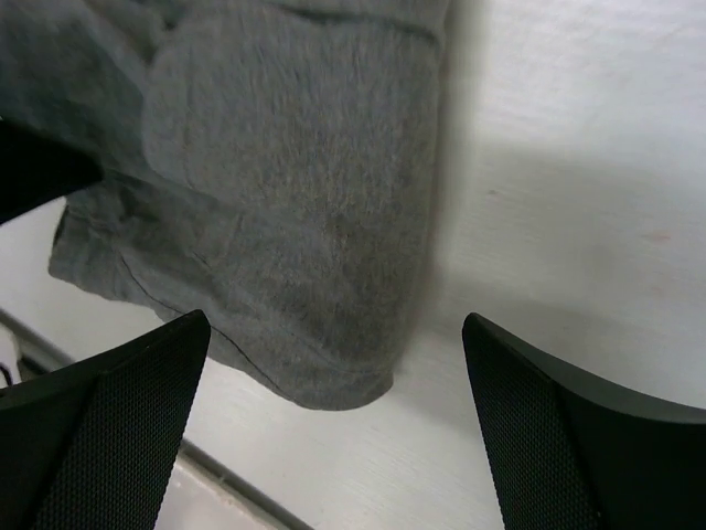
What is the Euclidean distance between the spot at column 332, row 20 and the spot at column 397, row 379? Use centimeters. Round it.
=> ~18 centimeters
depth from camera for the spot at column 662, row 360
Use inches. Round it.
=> ~7 inches
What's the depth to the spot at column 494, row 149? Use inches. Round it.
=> ~7 inches
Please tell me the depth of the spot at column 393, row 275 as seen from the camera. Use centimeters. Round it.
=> ~18 centimeters
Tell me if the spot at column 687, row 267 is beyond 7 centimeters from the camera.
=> yes
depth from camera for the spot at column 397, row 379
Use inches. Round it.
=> ~9 inches
